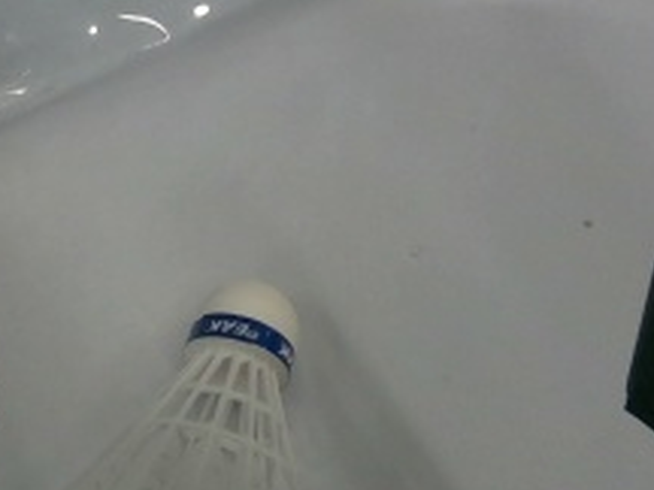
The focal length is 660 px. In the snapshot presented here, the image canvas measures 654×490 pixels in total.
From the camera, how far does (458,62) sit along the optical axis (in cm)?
21.1

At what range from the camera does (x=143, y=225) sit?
183 mm

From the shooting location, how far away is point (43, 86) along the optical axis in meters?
0.198

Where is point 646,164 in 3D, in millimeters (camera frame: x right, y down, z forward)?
(91, -23, 201)

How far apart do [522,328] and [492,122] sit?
2.49 inches

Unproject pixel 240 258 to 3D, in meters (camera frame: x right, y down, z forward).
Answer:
(-0.024, 0.004, 0.181)

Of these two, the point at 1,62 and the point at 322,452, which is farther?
the point at 1,62

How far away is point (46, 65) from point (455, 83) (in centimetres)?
12.6

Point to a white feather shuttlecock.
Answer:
[225,455]

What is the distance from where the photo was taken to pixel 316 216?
0.188 m

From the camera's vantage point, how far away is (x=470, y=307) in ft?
0.590

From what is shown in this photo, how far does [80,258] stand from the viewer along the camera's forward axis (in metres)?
0.177

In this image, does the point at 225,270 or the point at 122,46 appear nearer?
the point at 225,270

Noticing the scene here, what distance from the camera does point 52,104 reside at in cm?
19.6

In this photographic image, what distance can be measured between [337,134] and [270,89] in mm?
25

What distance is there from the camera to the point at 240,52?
0.208 m

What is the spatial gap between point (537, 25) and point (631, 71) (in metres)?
0.031

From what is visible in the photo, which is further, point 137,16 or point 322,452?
point 137,16
